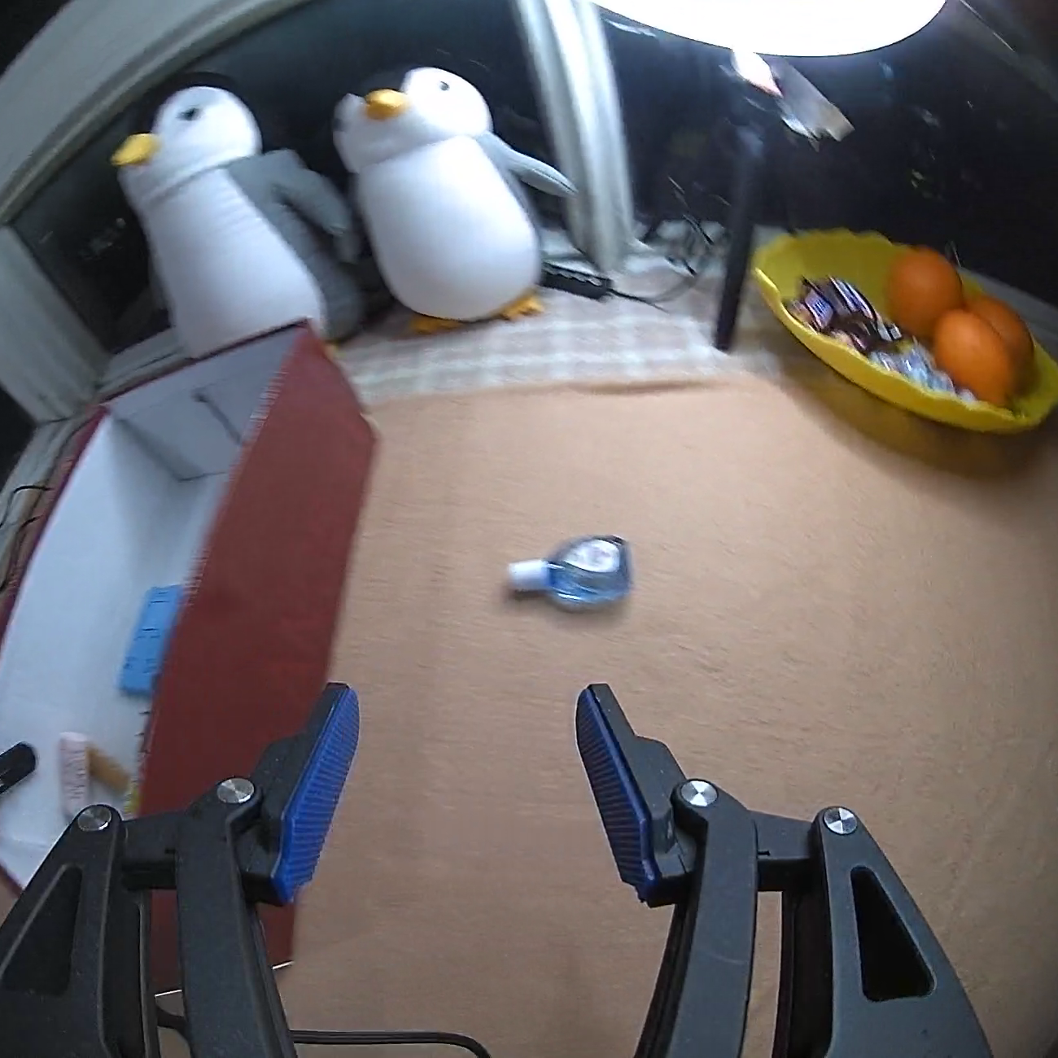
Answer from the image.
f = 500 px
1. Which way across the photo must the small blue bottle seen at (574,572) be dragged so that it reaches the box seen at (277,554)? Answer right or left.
Left
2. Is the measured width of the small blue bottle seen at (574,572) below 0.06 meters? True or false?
True
